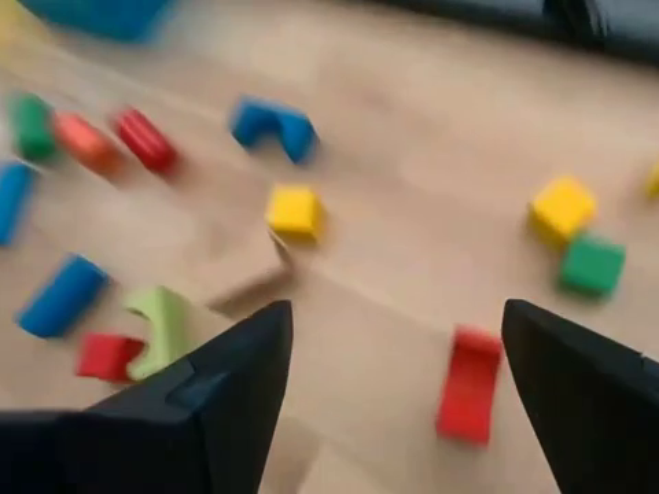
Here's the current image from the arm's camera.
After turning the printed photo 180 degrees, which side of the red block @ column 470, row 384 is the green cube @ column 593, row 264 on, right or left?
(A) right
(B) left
B
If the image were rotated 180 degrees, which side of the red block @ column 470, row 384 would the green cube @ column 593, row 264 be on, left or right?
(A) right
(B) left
B
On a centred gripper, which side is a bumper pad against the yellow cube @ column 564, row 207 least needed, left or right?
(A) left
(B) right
A
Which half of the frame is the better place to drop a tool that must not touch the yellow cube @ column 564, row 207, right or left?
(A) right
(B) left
B
